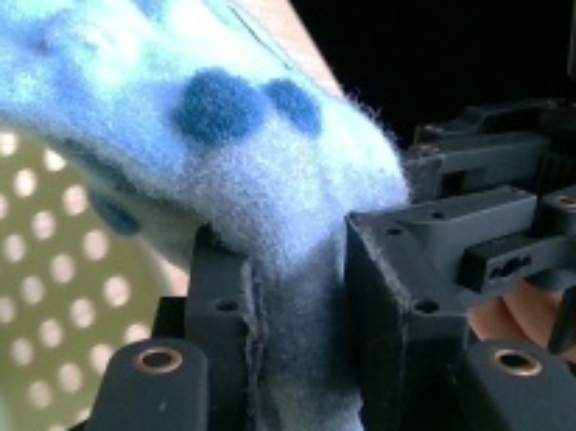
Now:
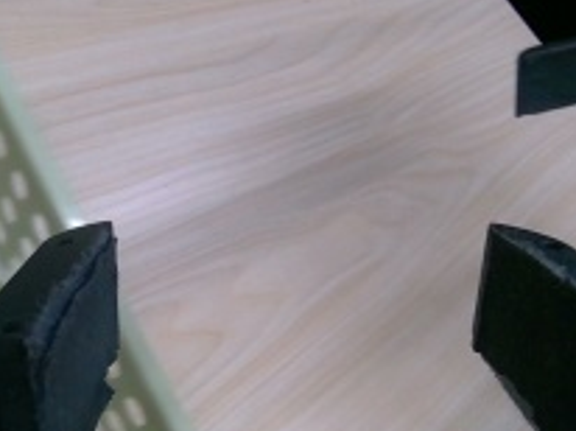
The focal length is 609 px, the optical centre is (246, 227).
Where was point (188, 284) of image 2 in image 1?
hidden
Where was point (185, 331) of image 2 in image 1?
hidden
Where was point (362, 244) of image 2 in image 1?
hidden
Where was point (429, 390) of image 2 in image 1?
hidden
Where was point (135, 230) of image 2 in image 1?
hidden
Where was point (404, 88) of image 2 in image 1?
hidden
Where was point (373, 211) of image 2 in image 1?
hidden
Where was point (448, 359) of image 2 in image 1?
hidden
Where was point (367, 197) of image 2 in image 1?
hidden
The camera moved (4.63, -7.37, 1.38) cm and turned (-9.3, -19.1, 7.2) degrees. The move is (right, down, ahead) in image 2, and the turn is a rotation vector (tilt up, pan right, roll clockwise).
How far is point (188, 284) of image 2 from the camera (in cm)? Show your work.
In image 1: hidden, so can't triangulate
Depth ≈ 27.5 cm
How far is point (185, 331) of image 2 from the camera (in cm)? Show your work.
In image 1: hidden, so can't triangulate
Depth ≈ 26.5 cm
